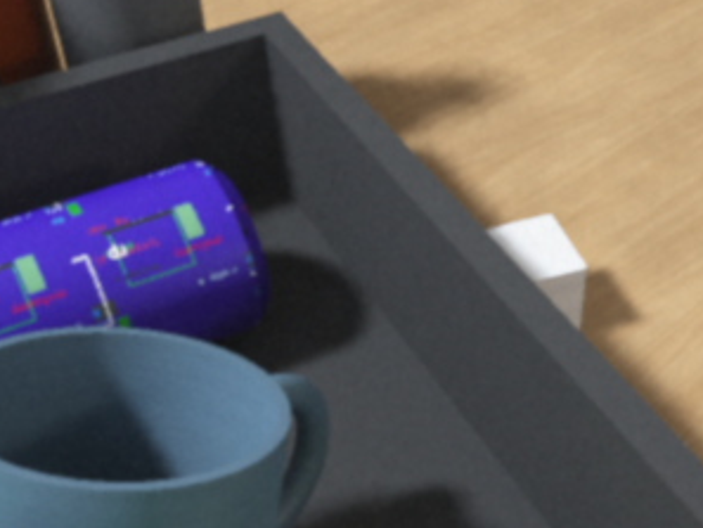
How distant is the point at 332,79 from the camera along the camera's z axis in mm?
434

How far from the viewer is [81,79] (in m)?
0.440

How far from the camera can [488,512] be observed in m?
0.376

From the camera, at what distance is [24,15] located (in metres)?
0.475
